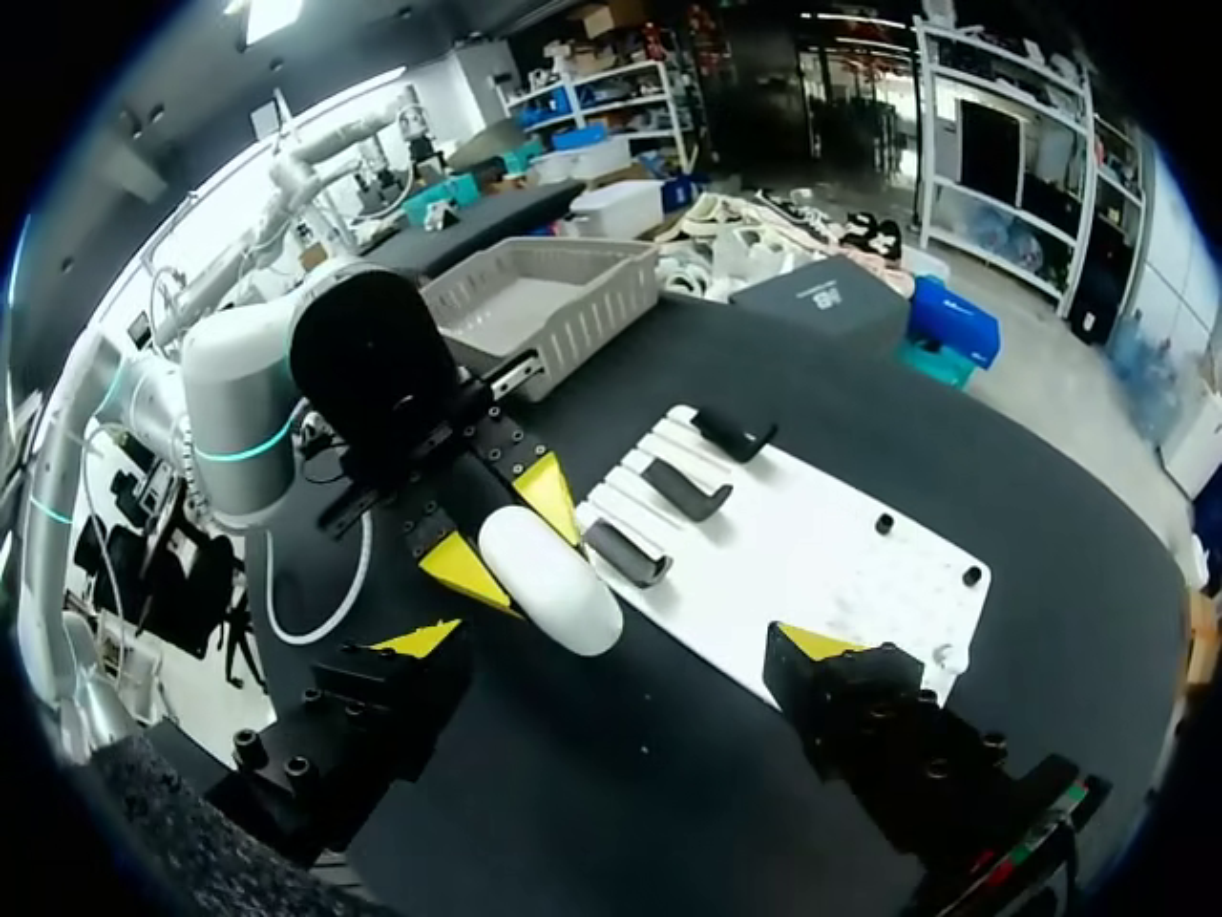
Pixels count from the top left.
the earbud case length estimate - 5.6 centimeters
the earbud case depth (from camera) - 11.0 centimeters
